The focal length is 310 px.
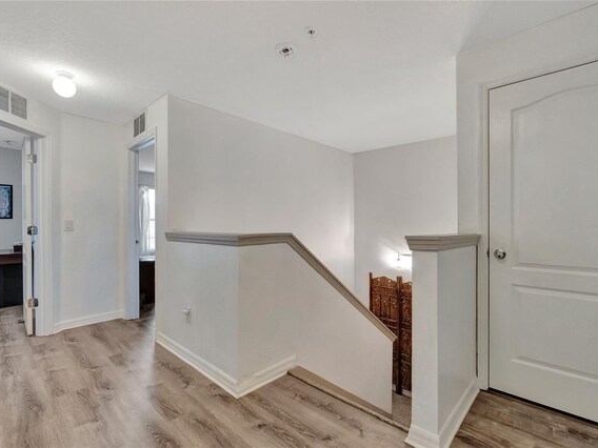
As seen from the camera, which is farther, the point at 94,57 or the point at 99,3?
the point at 94,57

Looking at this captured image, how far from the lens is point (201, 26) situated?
1838 millimetres

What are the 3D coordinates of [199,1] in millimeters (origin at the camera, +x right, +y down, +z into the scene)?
(-539, -1204, 1635)

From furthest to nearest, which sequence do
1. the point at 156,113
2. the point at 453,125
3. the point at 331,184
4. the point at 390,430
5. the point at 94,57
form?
the point at 331,184
the point at 453,125
the point at 156,113
the point at 94,57
the point at 390,430

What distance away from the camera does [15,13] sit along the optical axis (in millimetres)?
1680

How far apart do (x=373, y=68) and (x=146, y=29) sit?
160cm

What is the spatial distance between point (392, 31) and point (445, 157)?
286cm

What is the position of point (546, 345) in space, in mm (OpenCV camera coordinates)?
(1396, 685, 1756)

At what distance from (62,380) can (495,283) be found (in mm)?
2948

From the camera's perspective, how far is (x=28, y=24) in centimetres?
177

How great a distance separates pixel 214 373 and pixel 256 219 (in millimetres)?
1924

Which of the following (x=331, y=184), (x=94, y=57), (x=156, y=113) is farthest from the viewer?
(x=331, y=184)

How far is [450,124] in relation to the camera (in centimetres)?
378

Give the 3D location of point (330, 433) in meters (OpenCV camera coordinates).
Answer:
(0.15, 1.05, 1.54)

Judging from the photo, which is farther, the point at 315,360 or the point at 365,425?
the point at 315,360

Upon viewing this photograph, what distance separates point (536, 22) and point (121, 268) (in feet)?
13.9

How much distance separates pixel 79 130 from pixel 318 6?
294 centimetres

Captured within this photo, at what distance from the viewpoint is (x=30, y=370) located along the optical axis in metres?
2.20

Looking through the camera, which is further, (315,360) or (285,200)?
(285,200)

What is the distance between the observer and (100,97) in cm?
278

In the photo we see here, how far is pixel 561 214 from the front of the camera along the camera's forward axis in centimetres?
174

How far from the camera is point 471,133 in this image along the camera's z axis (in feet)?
6.70

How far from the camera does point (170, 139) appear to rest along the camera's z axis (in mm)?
2774
